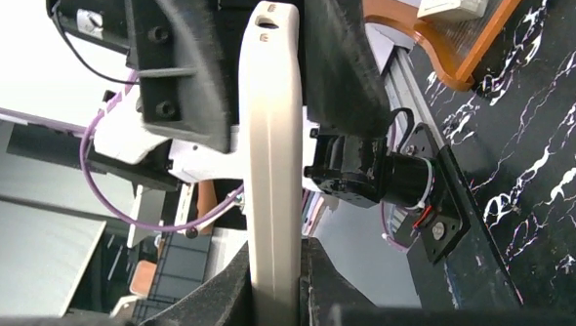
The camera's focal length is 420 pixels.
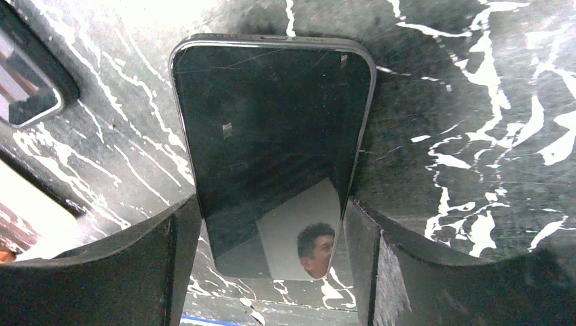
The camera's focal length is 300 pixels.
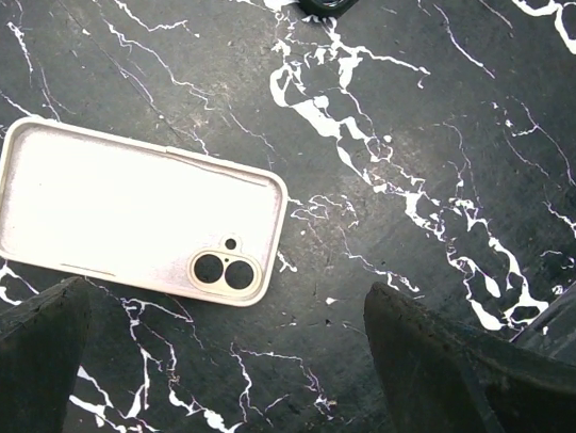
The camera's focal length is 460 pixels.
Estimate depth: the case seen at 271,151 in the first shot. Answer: 83mm
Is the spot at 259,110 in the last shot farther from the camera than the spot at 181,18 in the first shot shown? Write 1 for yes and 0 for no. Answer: 1
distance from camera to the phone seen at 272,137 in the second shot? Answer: 117mm
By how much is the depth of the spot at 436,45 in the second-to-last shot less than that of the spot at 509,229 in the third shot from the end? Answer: 263mm
